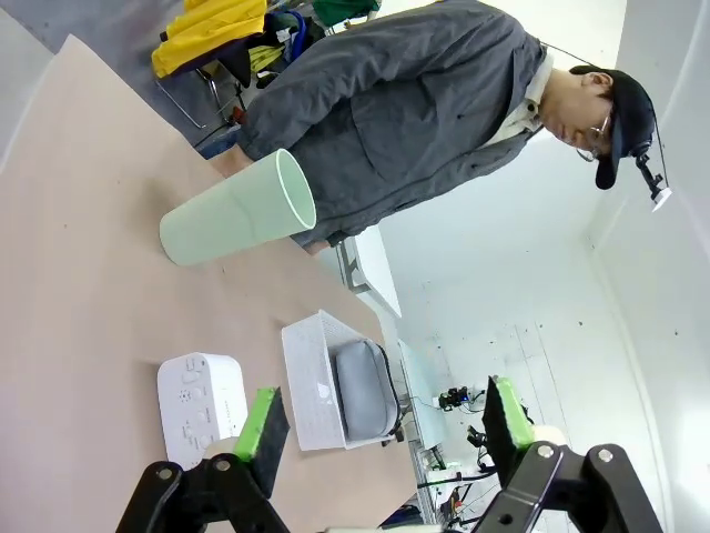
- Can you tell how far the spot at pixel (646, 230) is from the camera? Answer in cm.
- 247.2 cm
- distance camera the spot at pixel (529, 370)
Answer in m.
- 3.386 m
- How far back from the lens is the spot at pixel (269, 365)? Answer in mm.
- 555 mm
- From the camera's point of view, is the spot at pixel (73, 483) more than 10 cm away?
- yes
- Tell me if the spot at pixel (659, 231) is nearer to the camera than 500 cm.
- yes
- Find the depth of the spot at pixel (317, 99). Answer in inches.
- 25.4 in
